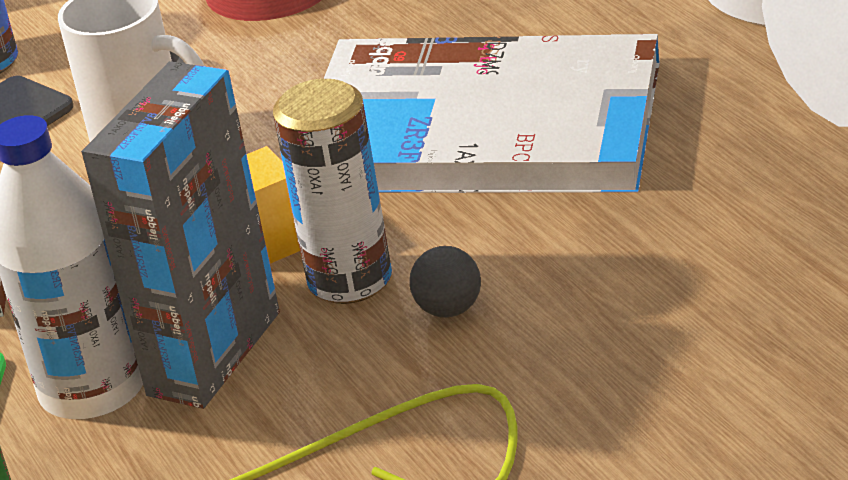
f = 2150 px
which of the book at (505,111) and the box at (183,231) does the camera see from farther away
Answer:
The book.
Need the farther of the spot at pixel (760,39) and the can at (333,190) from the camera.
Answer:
The spot at pixel (760,39).
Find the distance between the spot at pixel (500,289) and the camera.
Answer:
Approx. 130 centimeters.
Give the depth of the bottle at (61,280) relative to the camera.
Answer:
Approx. 120 centimeters.
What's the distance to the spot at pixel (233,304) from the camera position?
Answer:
Approx. 126 centimeters.
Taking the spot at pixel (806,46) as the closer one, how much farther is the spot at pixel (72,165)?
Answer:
Approx. 27 centimeters.
